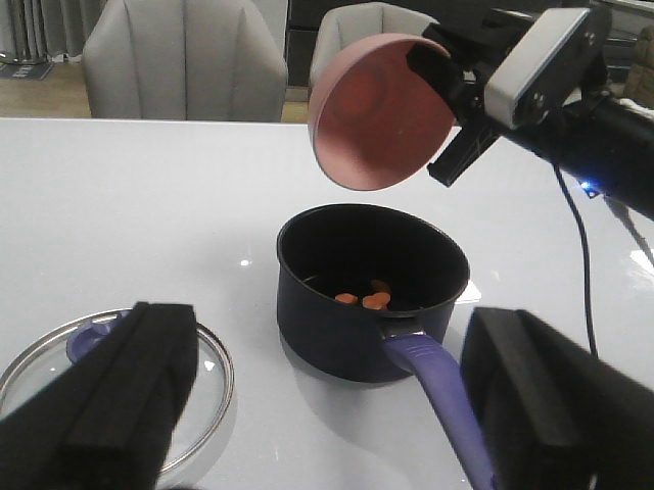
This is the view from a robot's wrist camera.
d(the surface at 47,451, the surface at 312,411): 353 millimetres
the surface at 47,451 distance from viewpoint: 68 millimetres
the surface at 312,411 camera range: 400 millimetres
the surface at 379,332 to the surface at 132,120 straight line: 655 millimetres
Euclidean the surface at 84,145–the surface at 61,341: 418 millimetres
